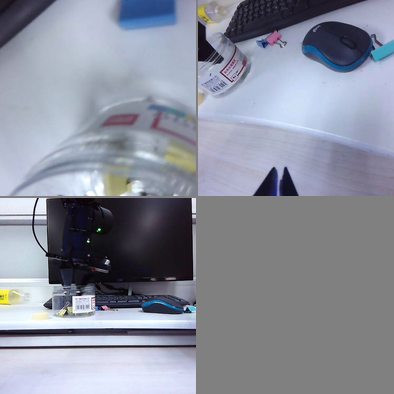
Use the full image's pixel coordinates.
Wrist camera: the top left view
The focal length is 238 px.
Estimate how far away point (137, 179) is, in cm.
13.8
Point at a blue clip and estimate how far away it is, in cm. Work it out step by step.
Location: (147, 8)
Edge pixels: (118, 11), (175, 5)
Size in the image = √((175 - 118)² + (11 - 5)²) = 57 px
Actual size ≈ 2.5 cm
Depth = focal length · actual size / size in the image = 238 · 2.5 / 57 = 10.4 cm
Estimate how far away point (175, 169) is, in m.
0.132
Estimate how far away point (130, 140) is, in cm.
13.6
